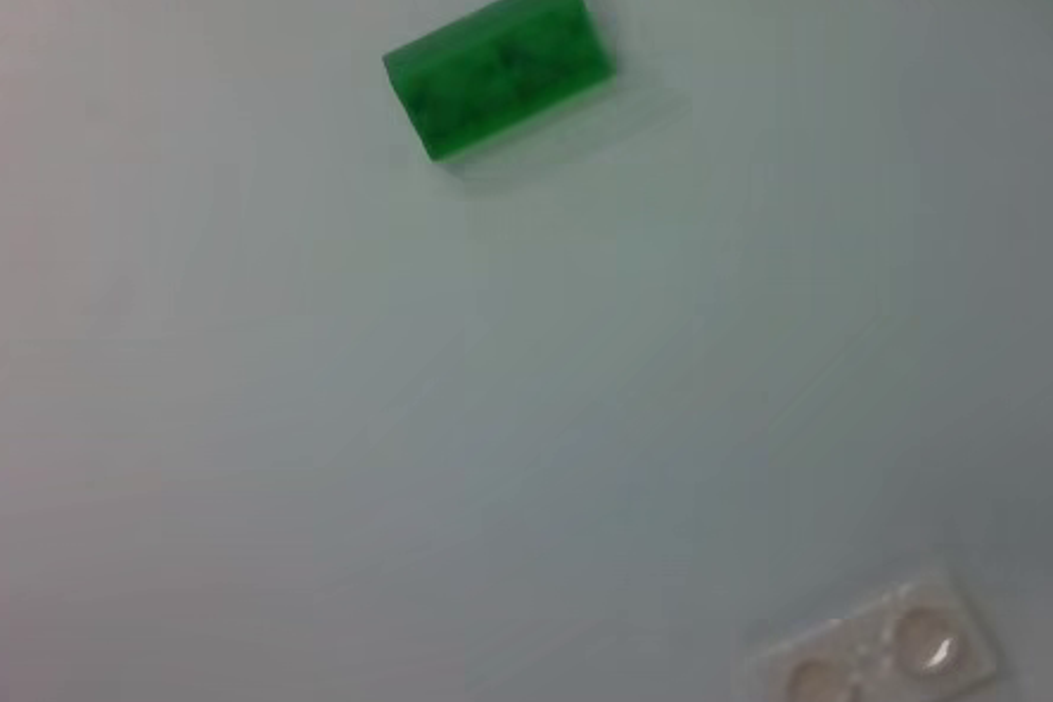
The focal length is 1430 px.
the green block grip opening (cm): 1.7
est. length of the green block (cm): 3.1
